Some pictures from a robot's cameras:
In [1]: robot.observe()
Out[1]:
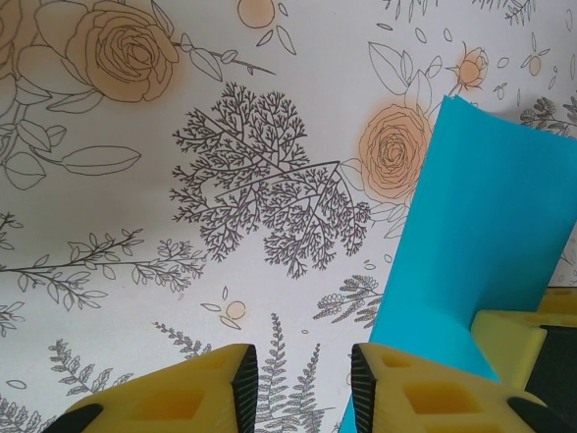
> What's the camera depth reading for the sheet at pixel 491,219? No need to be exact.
Around 8 in.
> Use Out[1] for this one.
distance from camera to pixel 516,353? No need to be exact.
6 in, roughly.
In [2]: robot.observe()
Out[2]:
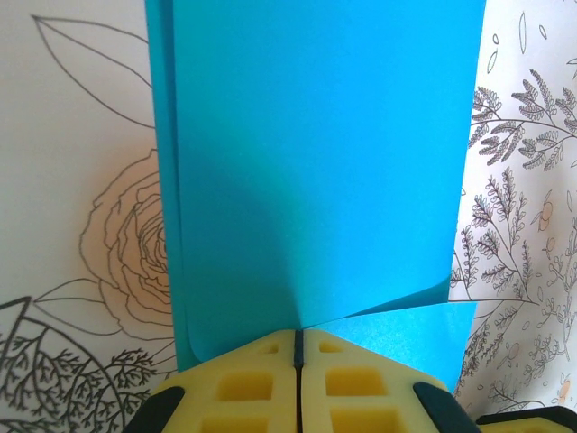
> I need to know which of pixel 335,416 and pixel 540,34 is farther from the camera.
Probably pixel 540,34.
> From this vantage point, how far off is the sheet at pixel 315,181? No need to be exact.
That's 3 in.
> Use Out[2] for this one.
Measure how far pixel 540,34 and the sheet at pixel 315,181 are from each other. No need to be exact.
Roughly 4 in.
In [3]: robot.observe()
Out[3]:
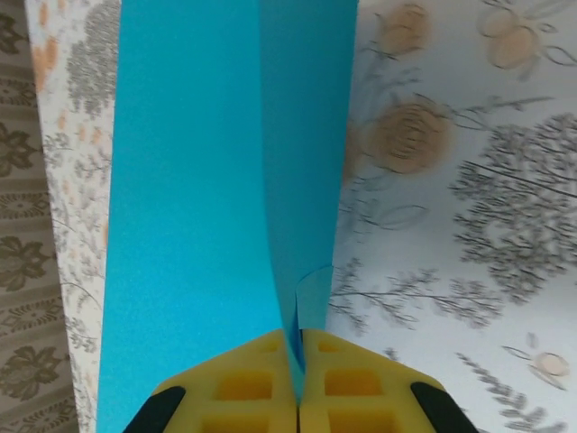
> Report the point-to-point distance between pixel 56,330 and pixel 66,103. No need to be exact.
The distance is about 12 in.
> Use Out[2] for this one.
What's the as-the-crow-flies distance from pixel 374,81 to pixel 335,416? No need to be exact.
They're about 3 in apart.
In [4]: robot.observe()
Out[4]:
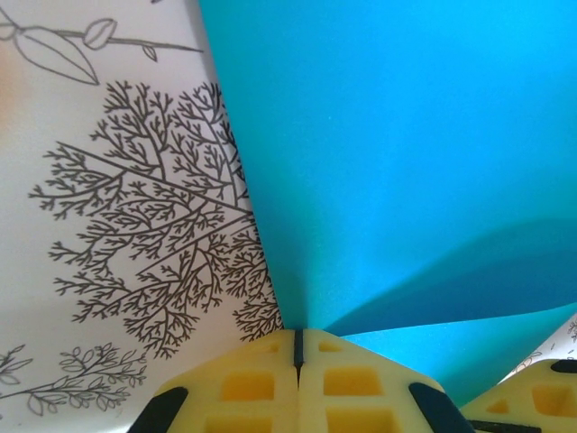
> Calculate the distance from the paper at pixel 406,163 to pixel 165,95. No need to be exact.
Straight line: 2 in.
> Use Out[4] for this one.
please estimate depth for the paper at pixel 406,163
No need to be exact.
Around 3 in.
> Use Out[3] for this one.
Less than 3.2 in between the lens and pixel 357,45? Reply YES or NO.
NO
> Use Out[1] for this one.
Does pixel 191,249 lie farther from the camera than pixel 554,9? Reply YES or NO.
NO
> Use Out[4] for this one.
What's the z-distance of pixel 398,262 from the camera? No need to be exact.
4 in or so.
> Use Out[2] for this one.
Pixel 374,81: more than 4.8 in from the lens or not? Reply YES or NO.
NO
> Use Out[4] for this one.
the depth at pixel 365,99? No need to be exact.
Estimated at 3 in.
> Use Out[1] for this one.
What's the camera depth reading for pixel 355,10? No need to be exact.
I'd estimate 5 in.
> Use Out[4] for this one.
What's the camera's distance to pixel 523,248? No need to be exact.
About 4 in from the camera.
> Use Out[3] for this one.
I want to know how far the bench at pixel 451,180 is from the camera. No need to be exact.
It's roughly 5 in from the lens.
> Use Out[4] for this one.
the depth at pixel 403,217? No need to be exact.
Roughly 4 in.
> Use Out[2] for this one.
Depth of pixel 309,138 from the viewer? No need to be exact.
Estimated at 3 in.
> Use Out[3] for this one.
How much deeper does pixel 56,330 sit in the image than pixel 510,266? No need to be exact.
Depth difference is 14 in.
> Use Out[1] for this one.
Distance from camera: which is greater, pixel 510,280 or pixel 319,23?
My answer is pixel 510,280.
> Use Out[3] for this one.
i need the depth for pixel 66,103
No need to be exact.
About 13 in from the camera.
